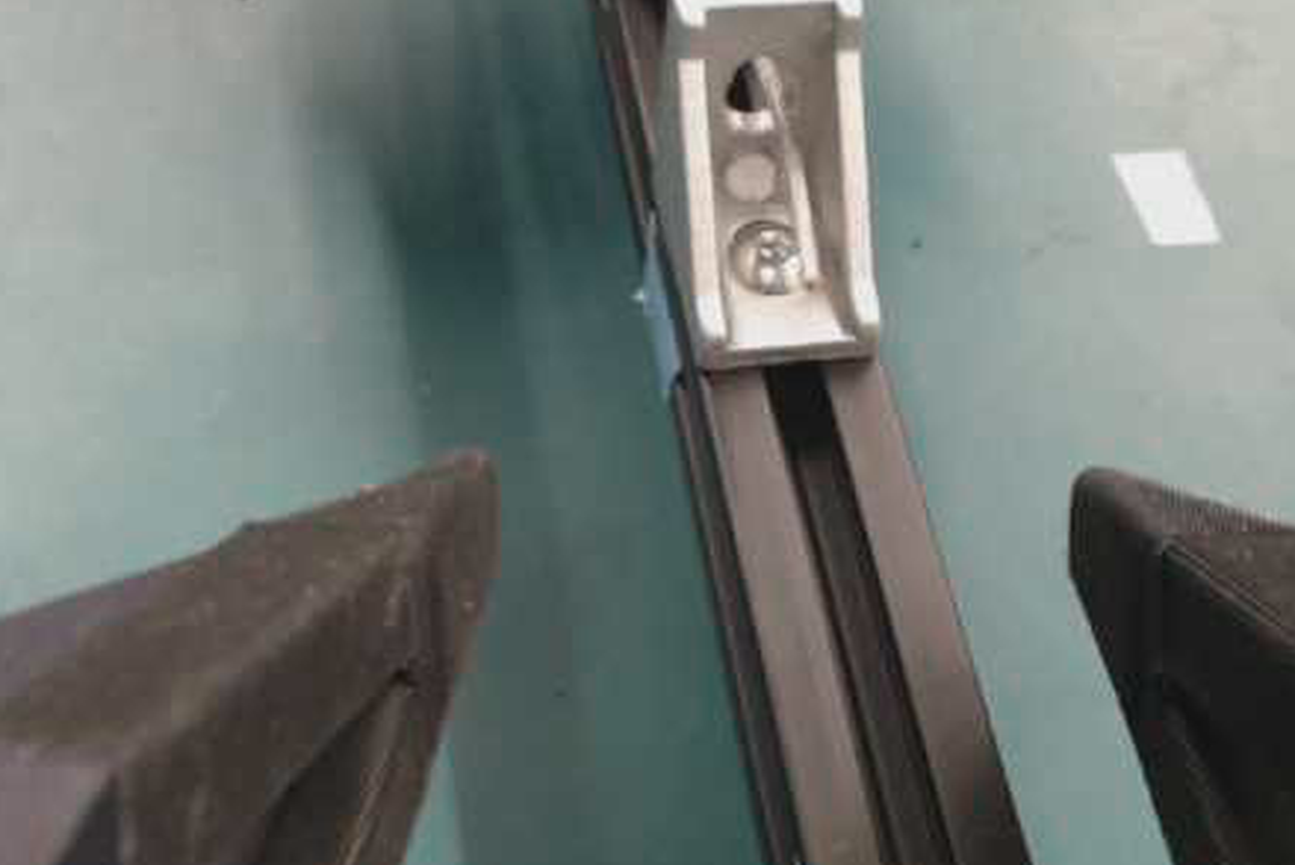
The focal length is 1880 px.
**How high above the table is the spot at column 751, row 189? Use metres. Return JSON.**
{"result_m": 0.045}

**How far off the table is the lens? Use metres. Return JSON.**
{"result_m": 0.181}

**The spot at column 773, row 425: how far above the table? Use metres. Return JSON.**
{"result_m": 0.036}

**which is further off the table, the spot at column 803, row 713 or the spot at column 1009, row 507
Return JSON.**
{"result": "spot at column 803, row 713"}

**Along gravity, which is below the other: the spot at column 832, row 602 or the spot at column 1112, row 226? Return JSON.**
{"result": "spot at column 1112, row 226"}

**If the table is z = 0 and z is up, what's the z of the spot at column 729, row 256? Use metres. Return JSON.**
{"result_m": 0.041}

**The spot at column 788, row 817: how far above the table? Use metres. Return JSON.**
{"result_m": 0.034}

